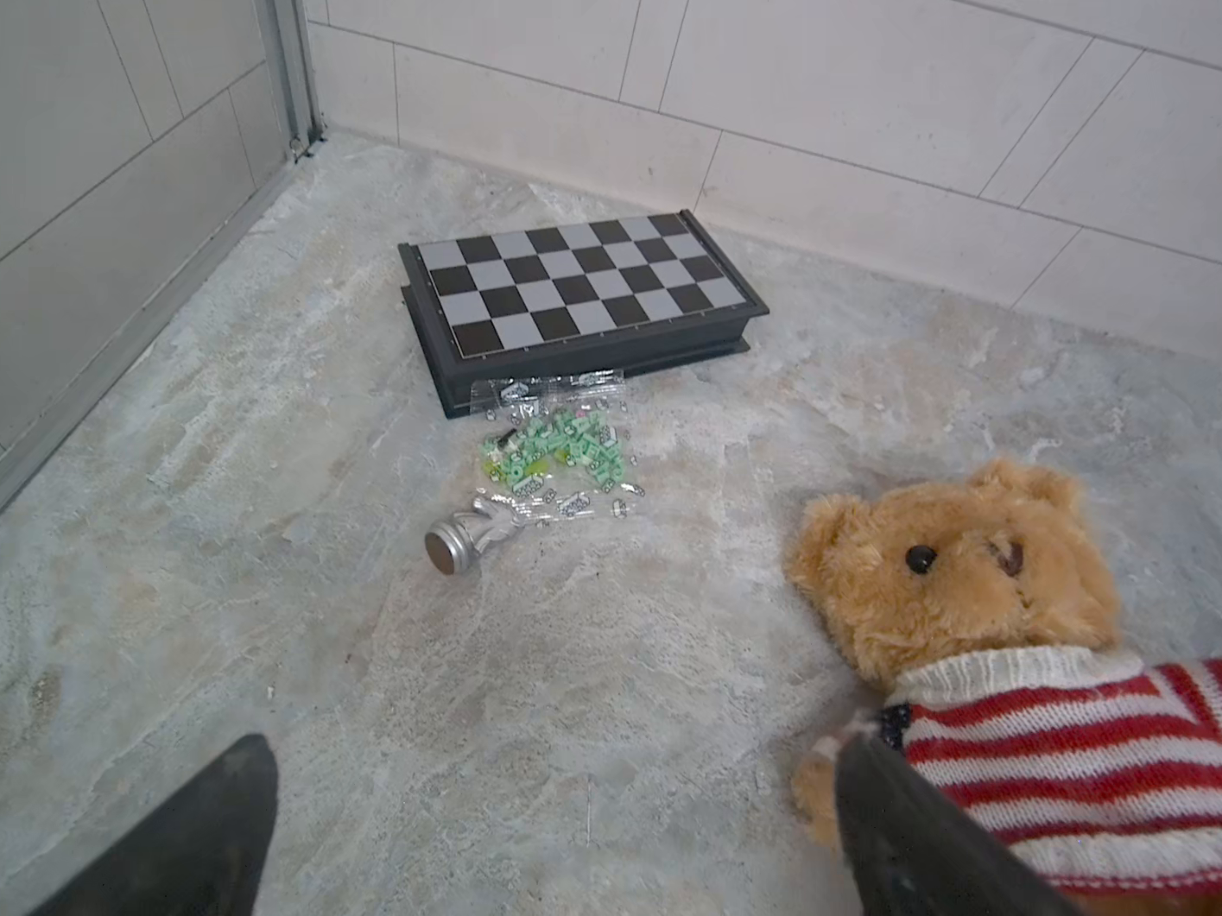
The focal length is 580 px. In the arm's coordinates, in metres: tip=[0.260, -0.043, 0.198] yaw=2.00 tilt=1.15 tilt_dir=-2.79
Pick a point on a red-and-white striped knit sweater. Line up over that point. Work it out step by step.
Red-and-white striped knit sweater: at (1125, 770)
Where the gripper would land: (476, 869)
Error right in the image: about 0.229 m
Error up in the image: about 0.020 m
Image right, in the arm's axes = (cos(yaw), sin(yaw)) = (cos(2.00), sin(2.00)) = (-0.416, 0.909)
Image up, in the arm's axes = (-sin(yaw), cos(yaw)) = (-0.909, -0.416)
Move = error right * image right + error up * image up = 0.229 * (-0.416, 0.909) + 0.020 * (-0.909, -0.416) = (-0.113, 0.200) m
Target = tip + move = (0.260, -0.043) + (-0.113, 0.200) = (0.147, 0.157) m
Distance to move = sqrt((-0.113)^2 + 0.200^2) = 0.230 m
Lined up to begin with (within 0.02 m)? 0.230 >= 0.02, so no
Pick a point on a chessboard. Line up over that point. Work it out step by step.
Chessboard: at (623, 295)
Where the gripper would land: (476, 869)
Error right in the image: about 0.081 m
Error up in the image: about 0.312 m
Image right, in the arm's axes = (cos(yaw), sin(yaw)) = (cos(2.00), sin(2.00)) = (-0.416, 0.909)
Image up, in the arm's axes = (-sin(yaw), cos(yaw)) = (-0.909, -0.416)
Move = error right * image right + error up * image up = 0.081 * (-0.416, 0.909) + 0.312 * (-0.909, -0.416) = (-0.317, -0.056) m
Target = tip + move = (0.260, -0.043) + (-0.317, -0.056) = (-0.057, -0.099) m
Distance to move = sqrt((-0.317)^2 + (-0.056)^2) = 0.322 m
Lined up to begin with (within 0.02 m)? 0.322 >= 0.02, so no
